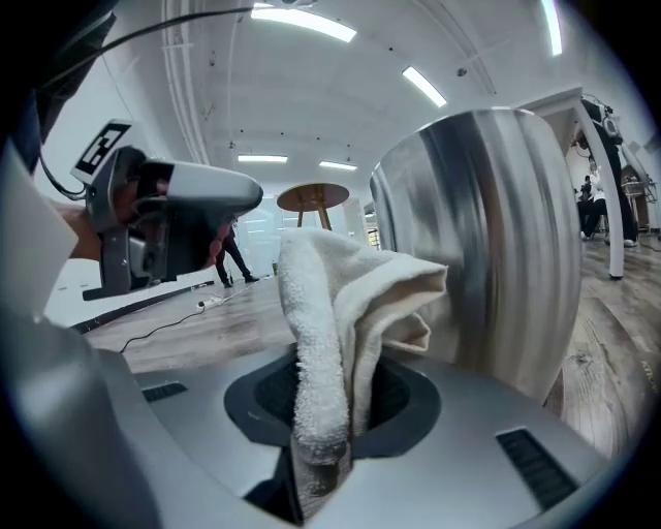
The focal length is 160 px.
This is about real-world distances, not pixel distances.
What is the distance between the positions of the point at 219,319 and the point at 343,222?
5.518 m

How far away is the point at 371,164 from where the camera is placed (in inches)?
205.49

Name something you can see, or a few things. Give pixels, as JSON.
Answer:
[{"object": "cloth", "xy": [341, 320]}]

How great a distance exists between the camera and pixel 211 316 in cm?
68.1

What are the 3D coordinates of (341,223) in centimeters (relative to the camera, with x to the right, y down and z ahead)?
(30.5, -159.6, 567.9)

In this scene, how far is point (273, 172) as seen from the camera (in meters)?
4.289

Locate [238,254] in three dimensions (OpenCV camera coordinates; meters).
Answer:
(-1.486, -0.187, 2.224)

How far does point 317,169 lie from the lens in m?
4.909

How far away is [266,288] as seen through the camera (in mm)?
1472

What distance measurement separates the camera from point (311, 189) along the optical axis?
1.058 meters

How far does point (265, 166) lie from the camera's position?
4138 millimetres

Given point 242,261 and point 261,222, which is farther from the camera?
point 261,222

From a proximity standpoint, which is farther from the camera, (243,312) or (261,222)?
(261,222)

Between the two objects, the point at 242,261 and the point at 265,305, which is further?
the point at 242,261

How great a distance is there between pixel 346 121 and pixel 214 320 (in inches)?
193.76

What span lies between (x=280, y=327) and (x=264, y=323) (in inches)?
3.28

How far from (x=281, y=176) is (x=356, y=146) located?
8.546ft

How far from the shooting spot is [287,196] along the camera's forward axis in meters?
1.110
